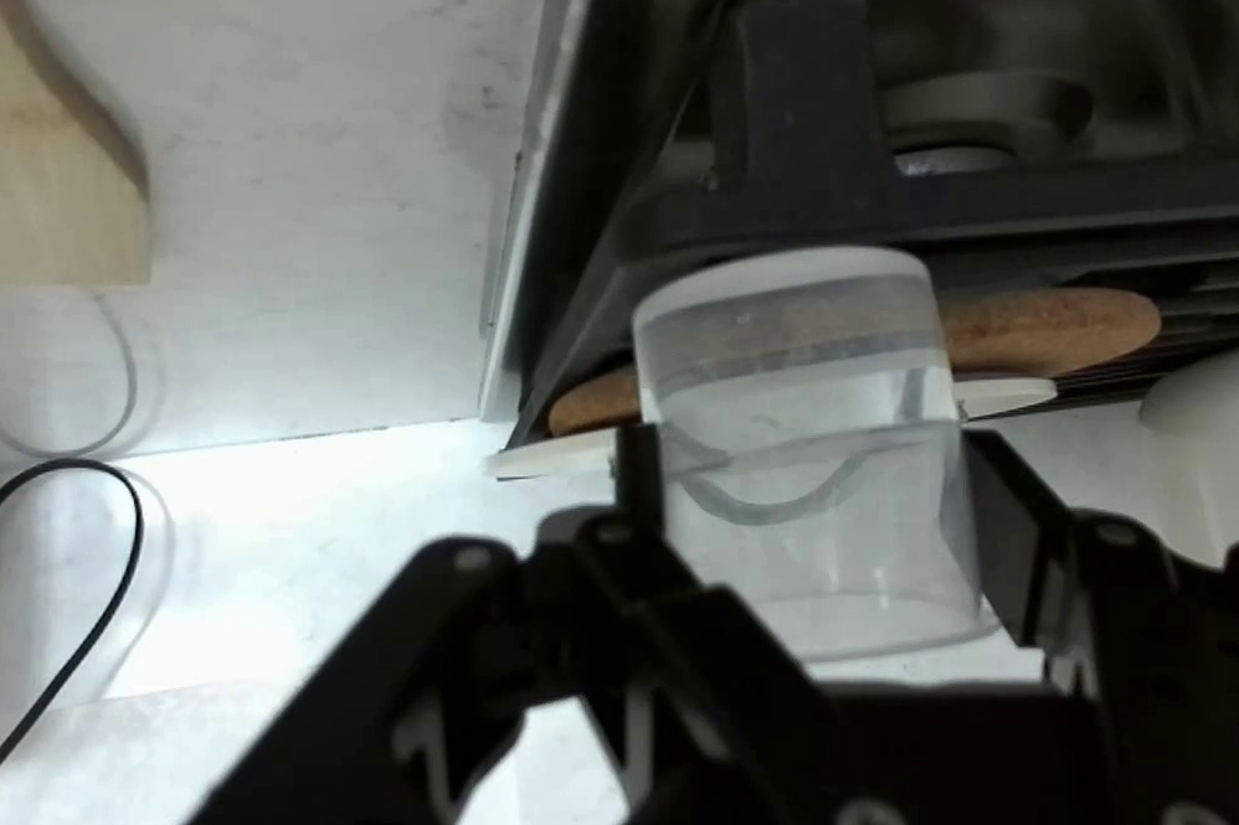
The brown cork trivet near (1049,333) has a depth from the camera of 0.216 meters.
